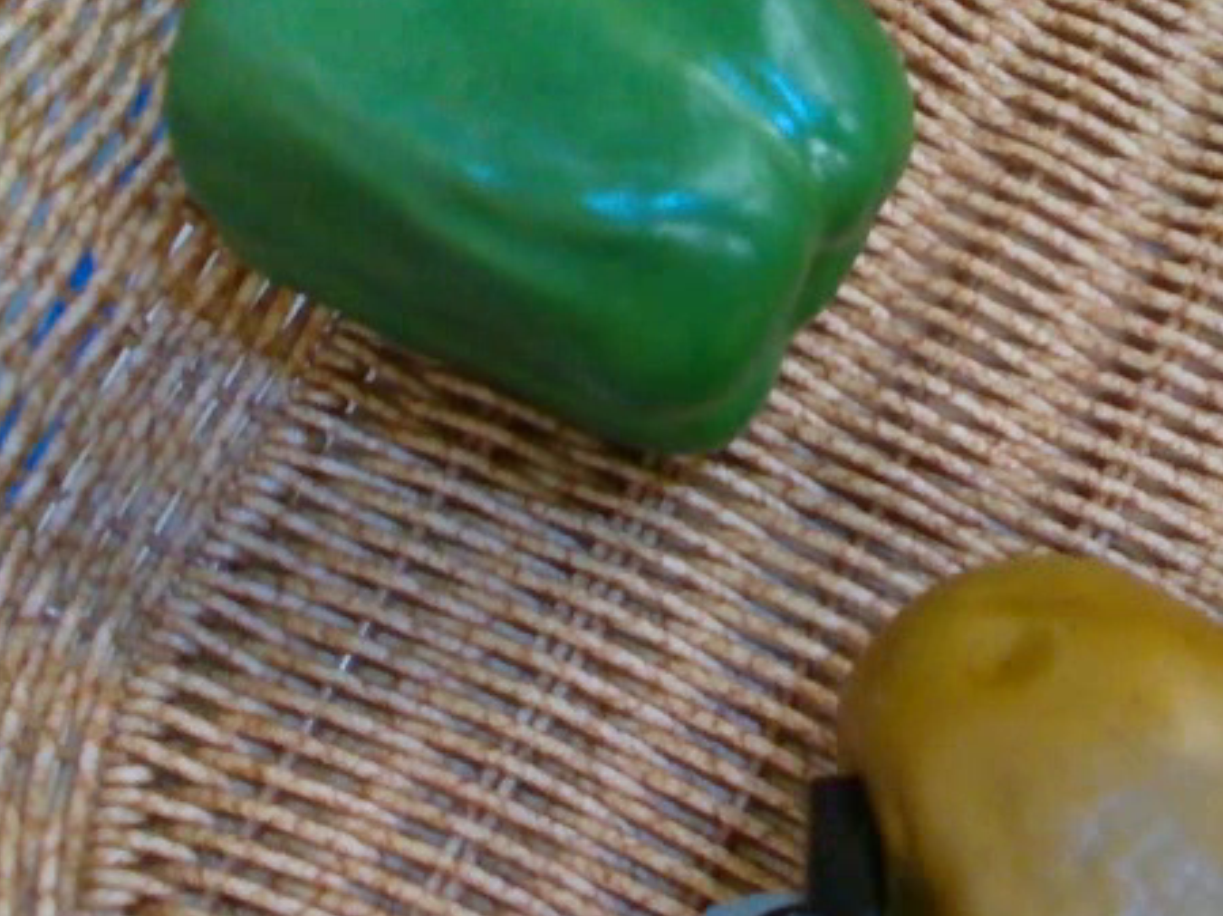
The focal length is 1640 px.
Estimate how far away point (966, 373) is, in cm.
24.3
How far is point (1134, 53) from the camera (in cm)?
25.9
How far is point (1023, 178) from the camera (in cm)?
25.4
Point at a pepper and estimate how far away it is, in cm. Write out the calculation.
Position in the image: (580, 159)
Edges: (188, 186), (892, 186)
Size in the image = 892 - 188 = 704 px
Real size ≈ 8.4 cm
Distance from the camera = focal length * real size / size in the image = 1640 * 8.4 / 704 = 19.6 cm
